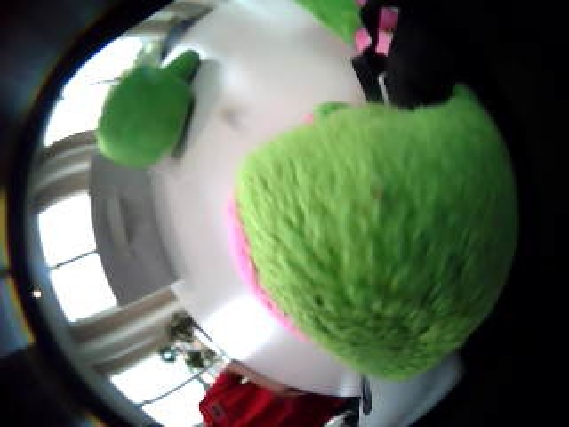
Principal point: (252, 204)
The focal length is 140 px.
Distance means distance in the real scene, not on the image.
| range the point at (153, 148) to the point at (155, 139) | 10 millimeters |
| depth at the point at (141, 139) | 96 millimeters |
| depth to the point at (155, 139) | 106 millimeters |
